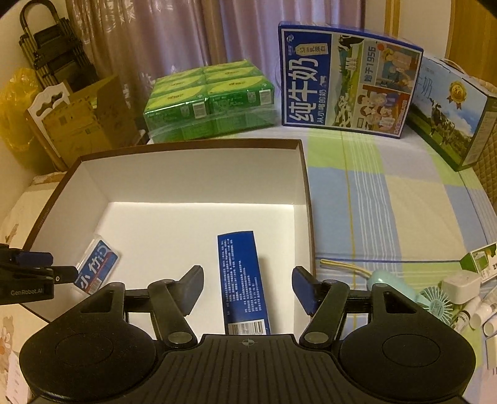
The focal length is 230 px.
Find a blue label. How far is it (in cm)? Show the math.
Position in the image: (244, 305)
Edges: (221, 286), (261, 282)
Apparent size = sqrt((261 - 221)^2 + (286 - 282)^2) = 40 px
True size ≈ 3.7 cm
Depth = focal length * true size / apparent size = 230 * 3.7 / 40 = 21.3 cm
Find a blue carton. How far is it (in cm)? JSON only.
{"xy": [344, 79], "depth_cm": 36.0}
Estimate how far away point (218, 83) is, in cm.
43.7
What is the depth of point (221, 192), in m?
0.336
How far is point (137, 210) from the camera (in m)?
0.364
